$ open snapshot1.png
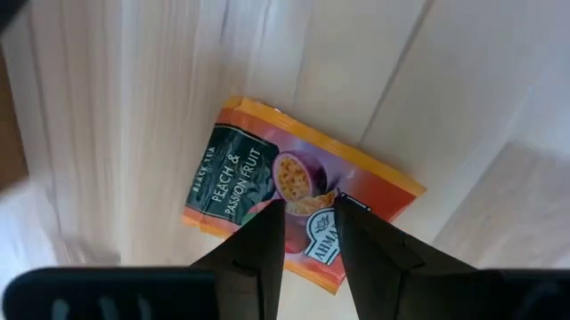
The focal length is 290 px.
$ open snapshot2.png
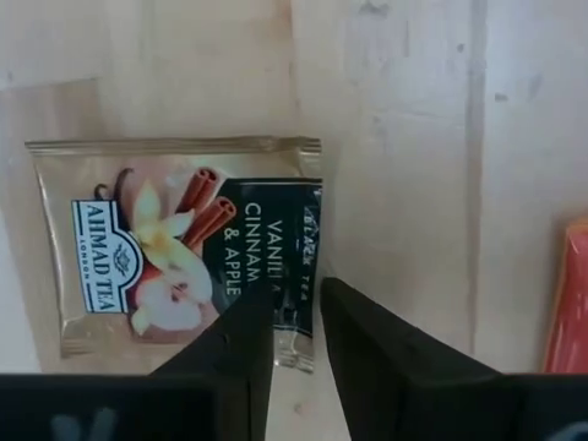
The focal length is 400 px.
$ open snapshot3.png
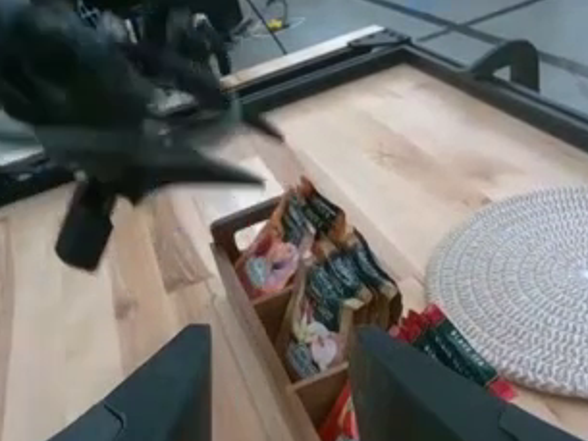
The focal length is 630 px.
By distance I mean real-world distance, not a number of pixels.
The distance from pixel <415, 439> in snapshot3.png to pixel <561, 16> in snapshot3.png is 365.9 cm.
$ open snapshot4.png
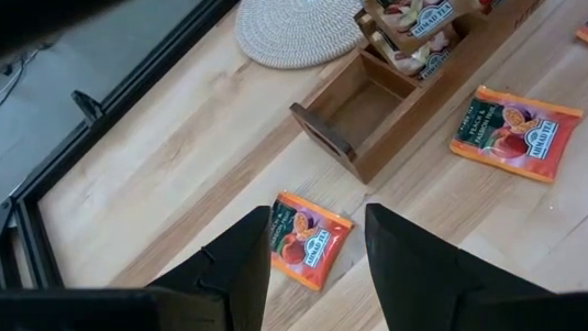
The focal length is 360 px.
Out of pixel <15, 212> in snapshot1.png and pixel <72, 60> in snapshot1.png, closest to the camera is pixel <72, 60> in snapshot1.png.
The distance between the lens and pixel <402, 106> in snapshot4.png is 27.9 cm.
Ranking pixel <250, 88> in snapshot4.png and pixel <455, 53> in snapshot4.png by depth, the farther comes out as pixel <250, 88> in snapshot4.png.
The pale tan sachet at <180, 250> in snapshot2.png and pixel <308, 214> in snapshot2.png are 3.4 cm apart.
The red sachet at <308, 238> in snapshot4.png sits 31.0 cm from the camera.
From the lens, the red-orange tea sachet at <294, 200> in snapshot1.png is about 10.1 cm away.
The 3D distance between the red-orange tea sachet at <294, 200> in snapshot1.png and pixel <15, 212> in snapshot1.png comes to 13.1 cm.
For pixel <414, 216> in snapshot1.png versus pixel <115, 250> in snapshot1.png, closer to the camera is pixel <414, 216> in snapshot1.png.
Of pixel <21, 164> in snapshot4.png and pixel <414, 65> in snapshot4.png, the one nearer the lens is pixel <414, 65> in snapshot4.png.
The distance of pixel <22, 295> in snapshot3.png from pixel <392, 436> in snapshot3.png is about 51.0 cm.
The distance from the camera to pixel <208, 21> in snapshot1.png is 7.9 cm.
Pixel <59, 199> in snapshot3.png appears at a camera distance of 68.2 cm.
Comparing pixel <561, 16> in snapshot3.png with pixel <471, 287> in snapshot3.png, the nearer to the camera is pixel <471, 287> in snapshot3.png.
